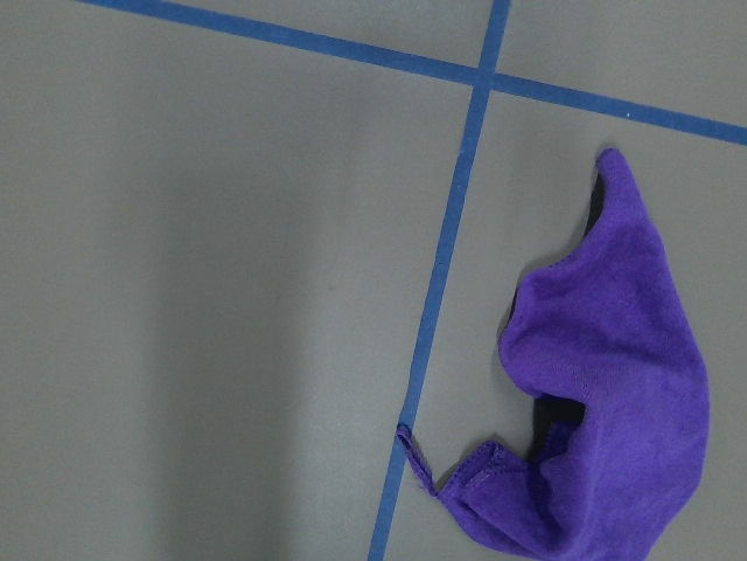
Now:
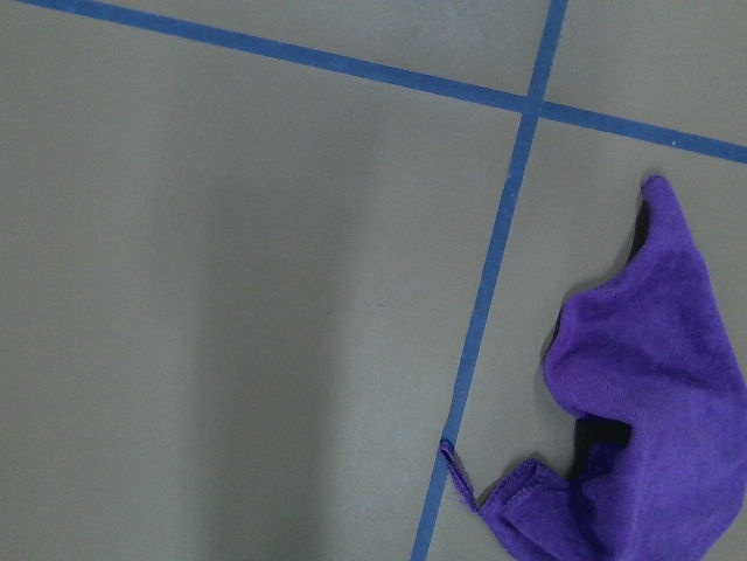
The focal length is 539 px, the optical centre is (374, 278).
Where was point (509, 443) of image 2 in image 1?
[467, 425]
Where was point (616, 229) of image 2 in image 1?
[571, 205]
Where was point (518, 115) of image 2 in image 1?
[470, 87]
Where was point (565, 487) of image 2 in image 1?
[524, 468]
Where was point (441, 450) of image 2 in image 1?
[399, 435]
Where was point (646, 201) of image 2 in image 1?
[600, 175]
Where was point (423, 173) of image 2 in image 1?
[372, 150]
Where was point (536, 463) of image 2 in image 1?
[495, 445]
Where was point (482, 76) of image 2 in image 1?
[431, 47]
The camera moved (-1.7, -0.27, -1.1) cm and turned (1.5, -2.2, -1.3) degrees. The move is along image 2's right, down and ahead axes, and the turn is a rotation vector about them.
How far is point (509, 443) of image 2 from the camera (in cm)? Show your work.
Match in image 1: (467, 425)
Lens distortion: small
Corrected for the turn = (467, 425) rotated by (-1.5, 2.2, 1.3) degrees = (486, 444)
Parallax in x = 486 - 509 = -23 px
Pixels from centre = 486 - 374 = 112 px
Depth = (focal length * move right - pixels from centre * move ahead) / parallax = (539 * (-1.7) - 112 * (-1.1)) / (-23) = (-916.3 - (-123.2)) / (-23) = -793.1 / (-23) = 34.5 cm
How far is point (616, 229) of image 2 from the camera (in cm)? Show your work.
Match in image 1: (571, 205)
Lens distortion: small
Corrected for the turn = (571, 205) rotated by (-1.5, 2.2, 1.3) degrees = (596, 223)
Parallax in x = 596 - 616 = -20 px
Pixels from centre = 596 - 374 = 222 px
Depth = (focal length * move right - pixels from centre * move ahead) / parallax = (539 * (-1.7) - 222 * (-1.1)) / (-20) = (-916.3 - (-244.2)) / (-20) = -672.1 / (-20) = 33.6 cm
